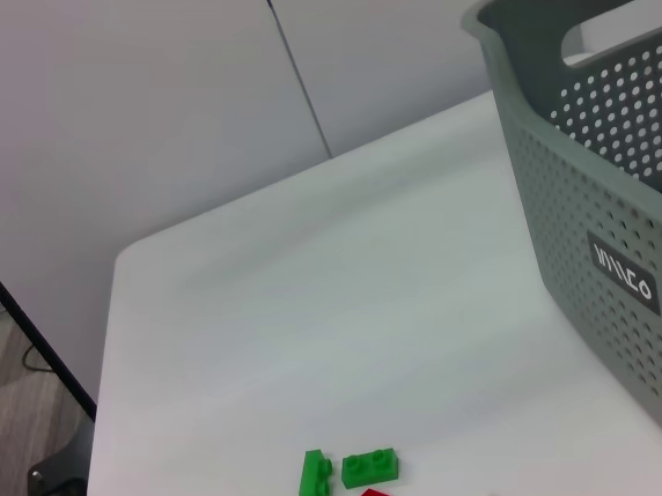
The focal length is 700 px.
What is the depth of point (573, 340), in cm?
43.9
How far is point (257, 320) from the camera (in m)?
0.576
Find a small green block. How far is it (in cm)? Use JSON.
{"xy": [366, 469], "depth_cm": 39.9}
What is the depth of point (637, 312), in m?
0.322
